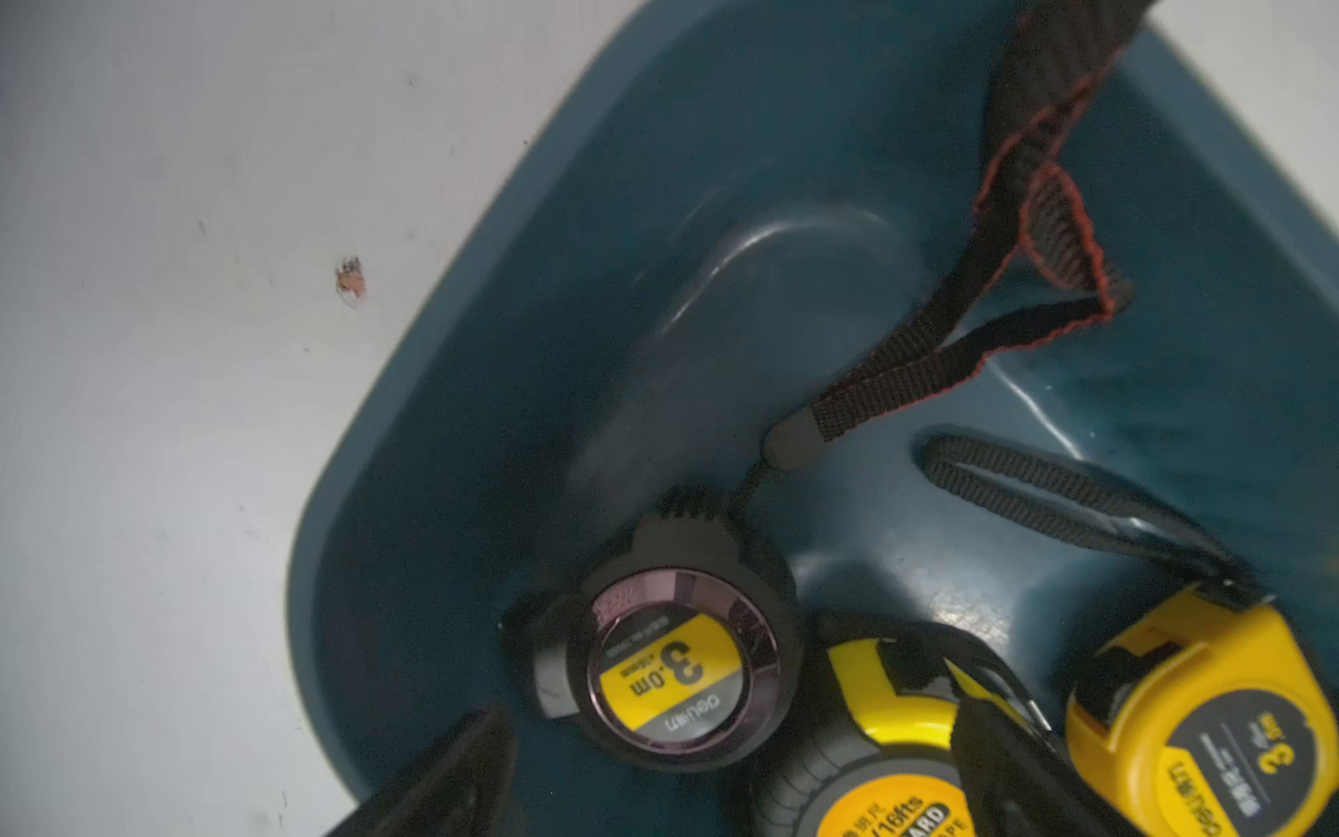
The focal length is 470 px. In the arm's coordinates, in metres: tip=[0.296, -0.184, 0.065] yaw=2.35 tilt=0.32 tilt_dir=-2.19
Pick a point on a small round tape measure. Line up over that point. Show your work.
Small round tape measure: at (662, 652)
Spot straight below the gripper: (700, 631)
Gap right in the image ≈ -0.010 m
Gap up in the image ≈ -0.006 m
Image right, in the arm's axes = (cos(yaw), sin(yaw)) = (cos(2.35), sin(2.35)) = (-0.703, 0.711)
Image up, in the arm's axes = (-sin(yaw), cos(yaw)) = (-0.711, -0.703)
Move = gap right × image right + gap up × image up = -0.010 × (-0.703, 0.711) + (-0.006) × (-0.711, -0.703) = (0.011, -0.003) m
New position = tip + move = (0.296, -0.184) + (0.011, -0.003) = (0.307, -0.187) m
Length of the move = √(0.011² + (-0.003)²) = 0.011 m
Lined up before the move (within 0.02 m)? 0.011 < 0.02, so yes
